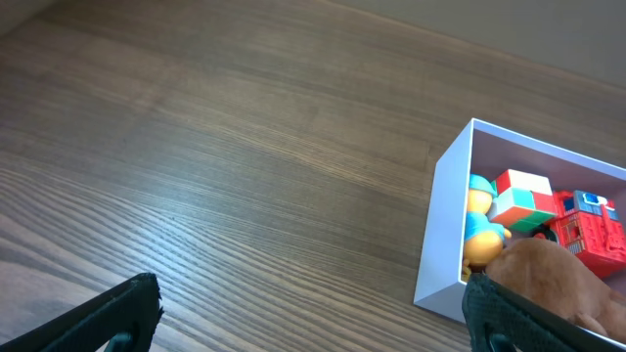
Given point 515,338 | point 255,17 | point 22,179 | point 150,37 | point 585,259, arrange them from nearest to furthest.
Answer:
point 515,338 → point 585,259 → point 22,179 → point 150,37 → point 255,17

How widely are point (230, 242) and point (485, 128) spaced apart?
1.000 ft

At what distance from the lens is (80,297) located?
289 millimetres

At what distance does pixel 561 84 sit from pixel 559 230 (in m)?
0.350

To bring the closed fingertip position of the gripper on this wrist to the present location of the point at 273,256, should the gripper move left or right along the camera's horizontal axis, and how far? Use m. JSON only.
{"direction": "left", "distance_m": 0.041}

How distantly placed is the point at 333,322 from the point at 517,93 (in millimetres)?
480

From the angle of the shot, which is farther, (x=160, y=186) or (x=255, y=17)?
(x=255, y=17)

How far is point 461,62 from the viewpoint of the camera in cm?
55.2

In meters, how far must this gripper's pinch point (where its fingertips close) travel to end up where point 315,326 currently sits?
0.233

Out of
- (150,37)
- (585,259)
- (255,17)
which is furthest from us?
(255,17)

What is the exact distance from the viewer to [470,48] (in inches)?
22.74

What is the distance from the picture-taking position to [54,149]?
36.6cm

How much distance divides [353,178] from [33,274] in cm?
34.0

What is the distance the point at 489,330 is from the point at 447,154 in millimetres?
330

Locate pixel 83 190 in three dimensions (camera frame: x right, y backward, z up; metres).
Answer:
(-0.252, -0.344, -0.015)

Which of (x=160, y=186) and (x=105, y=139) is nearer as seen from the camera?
(x=160, y=186)

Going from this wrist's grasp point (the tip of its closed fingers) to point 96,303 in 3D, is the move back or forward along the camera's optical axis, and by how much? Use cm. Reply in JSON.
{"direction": "back", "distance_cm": 2.4}

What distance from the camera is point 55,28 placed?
47.5cm

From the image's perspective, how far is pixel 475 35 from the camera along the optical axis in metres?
0.581

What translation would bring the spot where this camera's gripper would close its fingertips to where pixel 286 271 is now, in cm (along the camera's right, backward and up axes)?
(-2.8, -23.0, -6.3)

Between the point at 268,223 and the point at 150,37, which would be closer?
the point at 268,223

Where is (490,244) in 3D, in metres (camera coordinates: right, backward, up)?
(0.179, -0.319, -0.069)

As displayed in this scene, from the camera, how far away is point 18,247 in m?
0.305

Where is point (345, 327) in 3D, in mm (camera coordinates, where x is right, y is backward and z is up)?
(30, -304, -144)

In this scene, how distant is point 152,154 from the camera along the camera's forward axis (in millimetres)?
378

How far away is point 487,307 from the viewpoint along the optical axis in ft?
0.271

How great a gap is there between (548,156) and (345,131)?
0.778 ft
